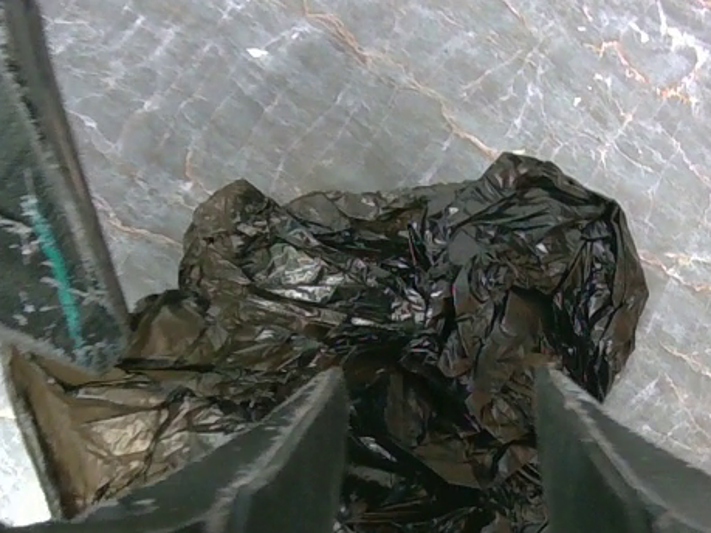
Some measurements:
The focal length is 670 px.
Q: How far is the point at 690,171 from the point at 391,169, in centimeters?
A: Roughly 11.3 cm
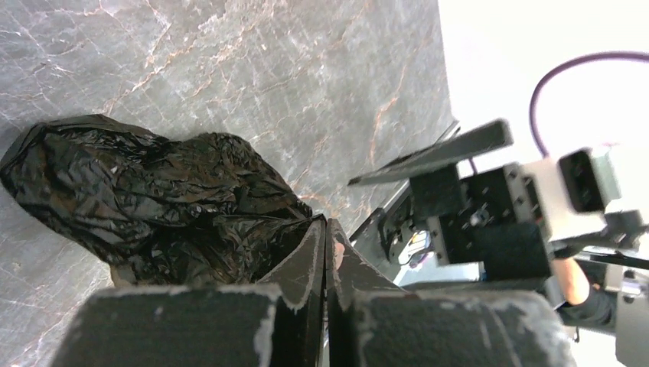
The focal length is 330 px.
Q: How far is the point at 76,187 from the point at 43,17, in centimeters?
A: Roughly 8.9 cm
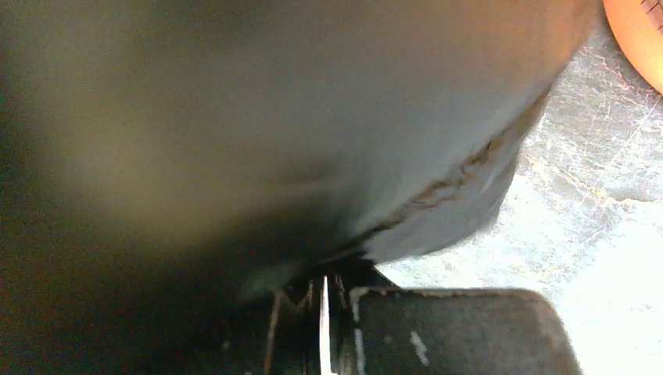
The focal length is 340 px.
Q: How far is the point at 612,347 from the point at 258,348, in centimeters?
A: Roughly 24.3 cm
